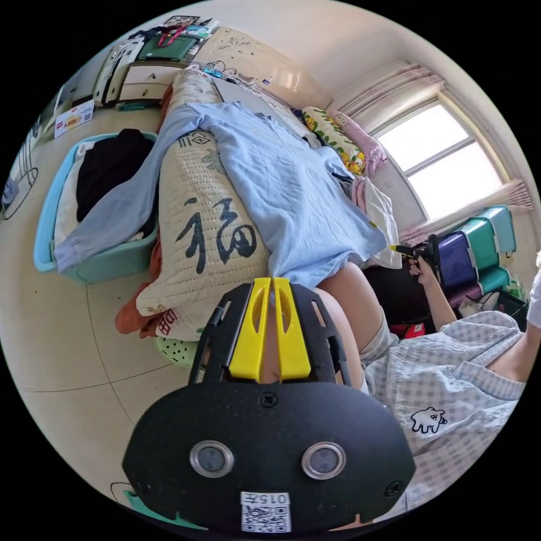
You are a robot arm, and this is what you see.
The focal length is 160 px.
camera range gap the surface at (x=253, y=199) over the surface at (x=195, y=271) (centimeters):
4.3
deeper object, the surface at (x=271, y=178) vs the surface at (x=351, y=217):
surface at (x=351, y=217)
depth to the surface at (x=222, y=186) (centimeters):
20.6
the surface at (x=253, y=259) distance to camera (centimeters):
19.4
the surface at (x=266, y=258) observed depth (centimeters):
20.3
